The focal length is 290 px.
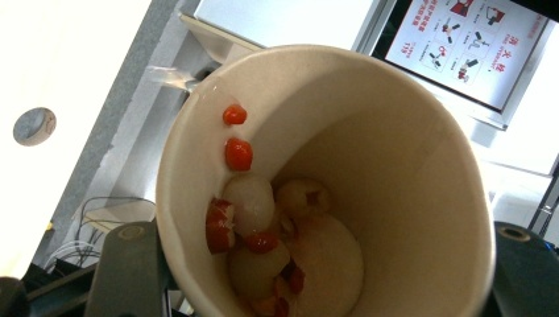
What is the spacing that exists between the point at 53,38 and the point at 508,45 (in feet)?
5.585

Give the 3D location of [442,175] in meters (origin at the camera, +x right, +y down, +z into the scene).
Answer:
(0.046, 0.005, 0.080)

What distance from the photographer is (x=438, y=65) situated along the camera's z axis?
53.09 inches

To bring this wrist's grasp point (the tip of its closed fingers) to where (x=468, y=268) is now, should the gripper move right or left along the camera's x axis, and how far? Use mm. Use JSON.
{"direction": "right", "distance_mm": 33}

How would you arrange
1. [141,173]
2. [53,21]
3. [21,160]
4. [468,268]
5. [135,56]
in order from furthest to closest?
[141,173]
[135,56]
[21,160]
[53,21]
[468,268]

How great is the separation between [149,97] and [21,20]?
4.455 feet

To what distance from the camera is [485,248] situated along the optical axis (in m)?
0.061

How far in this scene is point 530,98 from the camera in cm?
133.0

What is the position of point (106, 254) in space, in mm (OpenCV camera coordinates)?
(-38, 21, 63)

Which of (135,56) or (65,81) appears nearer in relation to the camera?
(65,81)

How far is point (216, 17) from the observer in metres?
1.454

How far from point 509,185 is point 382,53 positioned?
0.891m

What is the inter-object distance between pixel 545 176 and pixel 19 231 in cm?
187.5

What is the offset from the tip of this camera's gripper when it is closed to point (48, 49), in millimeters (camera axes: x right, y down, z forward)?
(-254, -122, 190)

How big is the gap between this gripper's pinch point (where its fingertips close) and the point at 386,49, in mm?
1453

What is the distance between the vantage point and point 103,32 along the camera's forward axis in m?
0.357

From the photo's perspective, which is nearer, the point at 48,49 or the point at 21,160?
the point at 48,49

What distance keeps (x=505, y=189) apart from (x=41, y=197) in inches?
68.91

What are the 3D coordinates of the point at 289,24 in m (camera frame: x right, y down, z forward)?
(0.052, -0.662, 1.416)

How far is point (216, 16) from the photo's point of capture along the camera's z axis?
1.454m

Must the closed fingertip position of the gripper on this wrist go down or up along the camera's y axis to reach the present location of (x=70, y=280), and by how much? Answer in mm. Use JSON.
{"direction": "down", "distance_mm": 22}

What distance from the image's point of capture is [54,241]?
134.1cm

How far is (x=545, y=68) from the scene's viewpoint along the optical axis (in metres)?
1.318

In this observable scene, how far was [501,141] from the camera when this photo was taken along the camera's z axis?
135.4 cm

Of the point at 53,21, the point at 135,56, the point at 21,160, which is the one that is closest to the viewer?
the point at 53,21

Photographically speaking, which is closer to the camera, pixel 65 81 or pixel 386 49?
pixel 65 81
